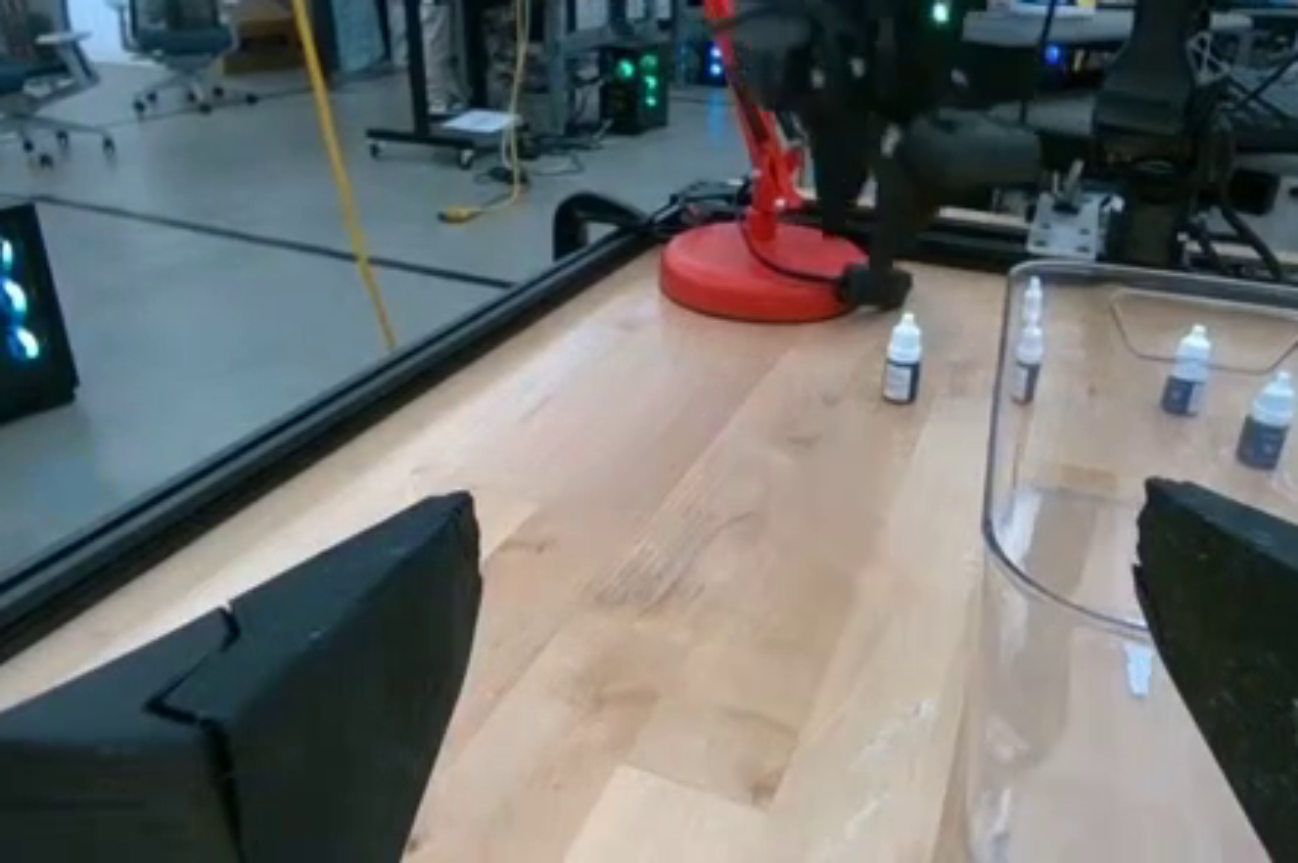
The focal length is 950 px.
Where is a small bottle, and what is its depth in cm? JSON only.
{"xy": [1270, 421], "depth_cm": 45.6}
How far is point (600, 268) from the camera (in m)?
0.68
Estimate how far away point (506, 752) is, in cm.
29.4
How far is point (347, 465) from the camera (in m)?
0.44
